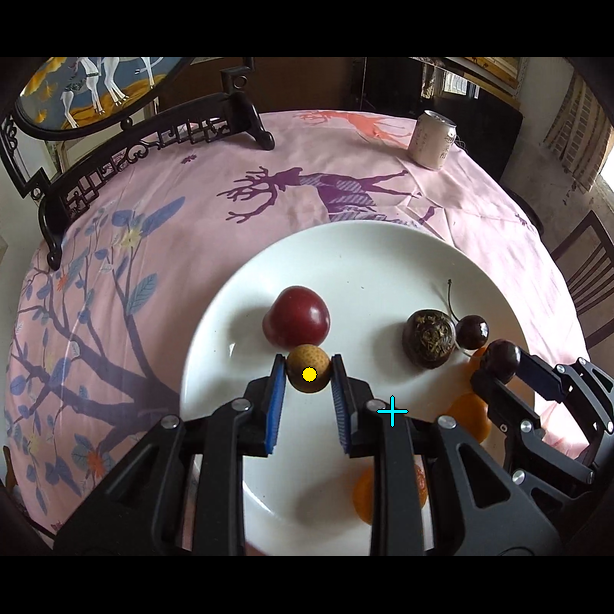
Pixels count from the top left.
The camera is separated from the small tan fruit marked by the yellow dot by 11 cm.
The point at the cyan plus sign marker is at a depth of 7 cm.
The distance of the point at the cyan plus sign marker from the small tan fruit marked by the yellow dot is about 5 cm.
